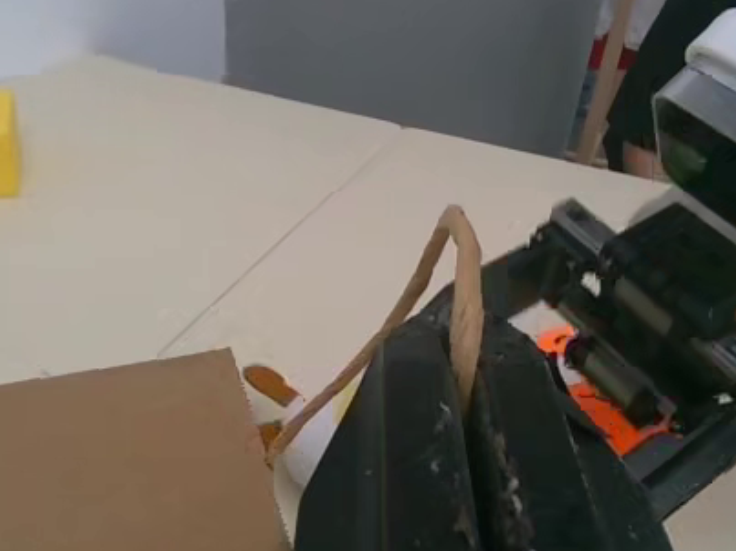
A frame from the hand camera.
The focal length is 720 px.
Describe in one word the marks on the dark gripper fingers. Scuffs
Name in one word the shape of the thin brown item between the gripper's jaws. Bent
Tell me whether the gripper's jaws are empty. No, they are holding a thin brown strand.
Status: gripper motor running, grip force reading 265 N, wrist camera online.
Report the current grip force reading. 265 N
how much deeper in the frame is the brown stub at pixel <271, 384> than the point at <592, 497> 291 millimeters
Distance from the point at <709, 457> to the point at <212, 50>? 853 millimeters
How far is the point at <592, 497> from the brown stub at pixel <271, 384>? 300 millimeters
